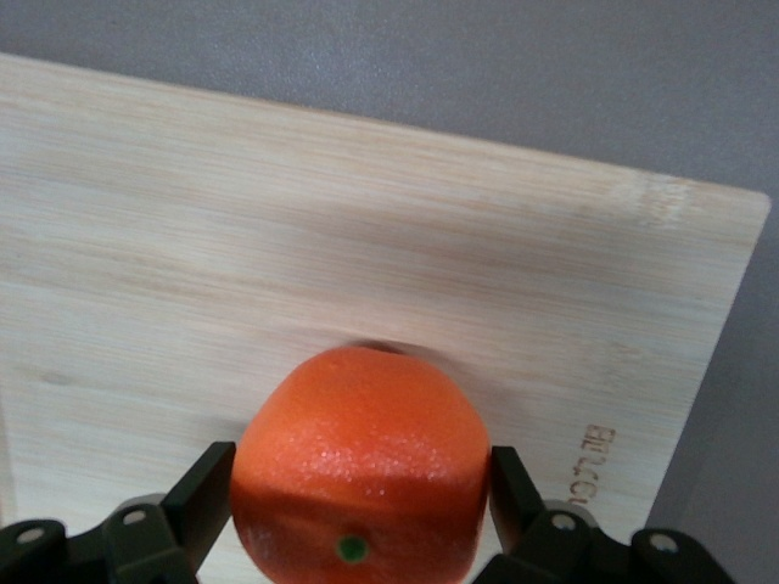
<question>which way to nudge the arm for the rectangular bamboo cutting board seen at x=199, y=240, left or right</question>
<answer>left</answer>
<question>i need the depth for the rectangular bamboo cutting board</question>
<answer>about 15.5 centimeters</answer>
<question>In the gripper's camera frame: up or down to point at the rectangular bamboo cutting board?</question>
<answer>up</answer>
<question>distance from fingertips to the orange?</question>
<answer>about 5.4 centimeters</answer>
